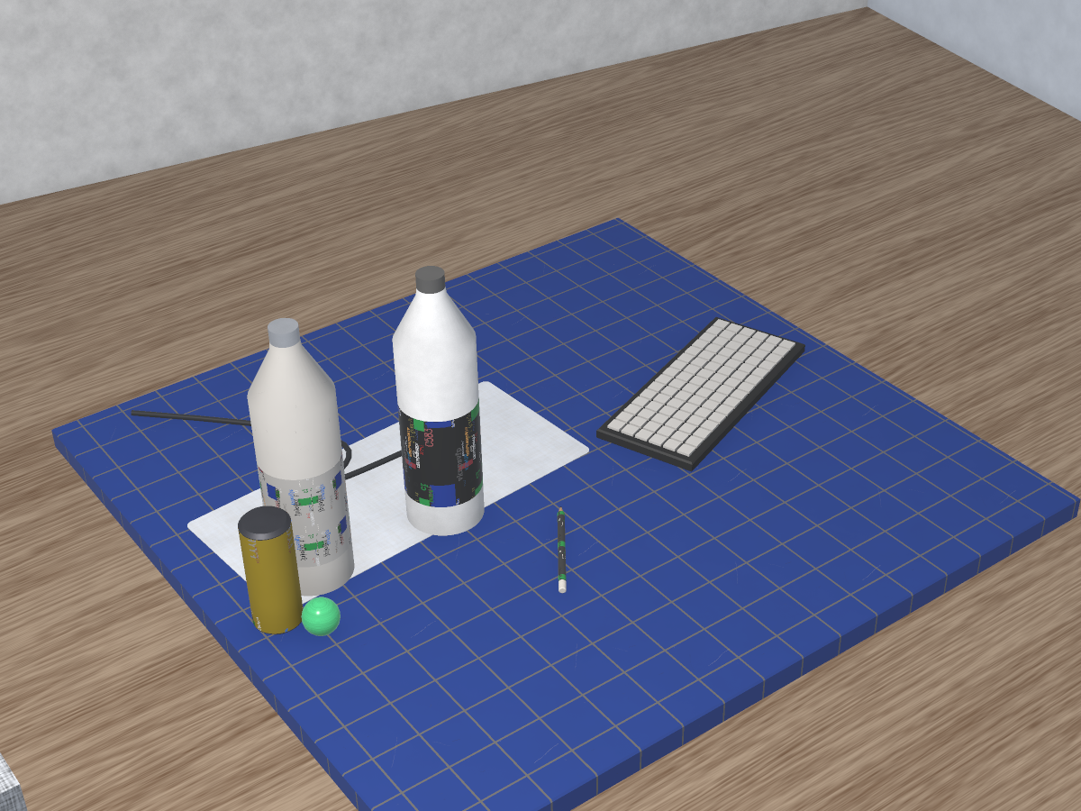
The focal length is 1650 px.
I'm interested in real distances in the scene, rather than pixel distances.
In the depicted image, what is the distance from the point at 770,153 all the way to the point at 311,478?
268.1 centimetres

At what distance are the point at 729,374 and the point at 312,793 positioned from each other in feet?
3.00

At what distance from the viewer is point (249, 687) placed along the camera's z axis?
2.62 m

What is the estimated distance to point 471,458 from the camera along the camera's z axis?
1795mm

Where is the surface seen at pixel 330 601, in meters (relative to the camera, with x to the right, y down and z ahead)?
(-0.216, 0.201, 1.696)

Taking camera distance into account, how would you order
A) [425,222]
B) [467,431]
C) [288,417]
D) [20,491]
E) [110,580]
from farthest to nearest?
[425,222] > [20,491] > [110,580] > [467,431] > [288,417]

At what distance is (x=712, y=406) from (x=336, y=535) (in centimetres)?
52.0

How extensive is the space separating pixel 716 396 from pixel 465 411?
39.7 cm

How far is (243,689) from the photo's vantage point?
2.61 meters

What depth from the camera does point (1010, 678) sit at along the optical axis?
102.37 inches

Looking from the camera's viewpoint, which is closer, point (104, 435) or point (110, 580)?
point (104, 435)

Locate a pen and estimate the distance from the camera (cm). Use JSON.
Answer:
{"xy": [561, 551], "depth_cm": 179.7}

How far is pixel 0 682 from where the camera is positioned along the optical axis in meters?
2.64

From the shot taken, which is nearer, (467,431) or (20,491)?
(467,431)

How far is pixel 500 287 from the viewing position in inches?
89.60

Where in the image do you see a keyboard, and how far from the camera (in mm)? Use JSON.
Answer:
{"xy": [701, 393], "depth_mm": 2026}

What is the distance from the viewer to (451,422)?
1.75 metres

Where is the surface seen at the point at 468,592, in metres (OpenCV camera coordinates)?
(-0.076, 0.199, 1.758)

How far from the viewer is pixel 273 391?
1.62 m
